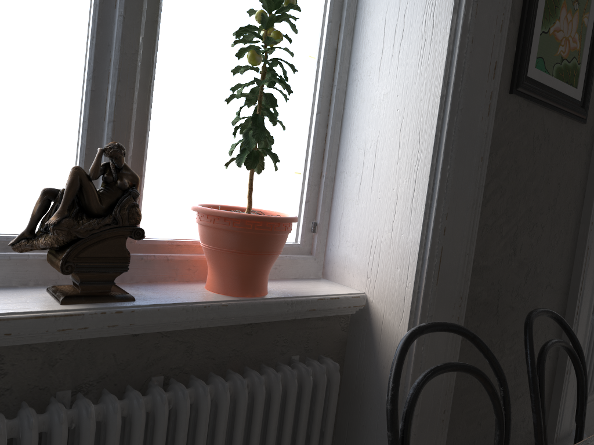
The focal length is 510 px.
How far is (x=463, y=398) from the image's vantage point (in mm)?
1601

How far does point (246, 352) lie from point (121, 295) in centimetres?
37

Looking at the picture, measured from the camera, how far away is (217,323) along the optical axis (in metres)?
1.20

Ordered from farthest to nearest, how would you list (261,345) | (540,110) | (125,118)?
(540,110)
(261,345)
(125,118)

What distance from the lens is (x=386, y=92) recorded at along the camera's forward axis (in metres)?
1.47

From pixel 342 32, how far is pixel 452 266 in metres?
0.78

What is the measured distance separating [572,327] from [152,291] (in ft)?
5.21

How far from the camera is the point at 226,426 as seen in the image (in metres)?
1.17

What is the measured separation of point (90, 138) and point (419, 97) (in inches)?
32.6

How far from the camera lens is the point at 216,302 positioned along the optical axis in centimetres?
118

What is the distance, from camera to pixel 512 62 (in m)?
1.52

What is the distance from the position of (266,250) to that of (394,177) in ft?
1.43

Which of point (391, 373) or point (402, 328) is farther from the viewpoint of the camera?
point (402, 328)

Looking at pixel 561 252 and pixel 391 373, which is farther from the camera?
pixel 561 252

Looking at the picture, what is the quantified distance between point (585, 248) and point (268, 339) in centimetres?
131

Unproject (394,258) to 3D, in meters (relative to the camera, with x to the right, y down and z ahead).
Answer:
(0.21, 0.10, 1.42)

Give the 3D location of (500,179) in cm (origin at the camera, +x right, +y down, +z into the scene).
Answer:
(55, -13, 156)

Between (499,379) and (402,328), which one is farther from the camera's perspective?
(402,328)

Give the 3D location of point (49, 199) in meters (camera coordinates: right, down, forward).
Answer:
(-0.53, -0.05, 1.01)

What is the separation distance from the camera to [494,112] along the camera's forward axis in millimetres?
1433

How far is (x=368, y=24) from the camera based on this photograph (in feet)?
5.04

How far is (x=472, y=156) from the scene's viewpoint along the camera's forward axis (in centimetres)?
141

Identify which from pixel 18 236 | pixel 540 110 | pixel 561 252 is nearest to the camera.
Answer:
pixel 18 236
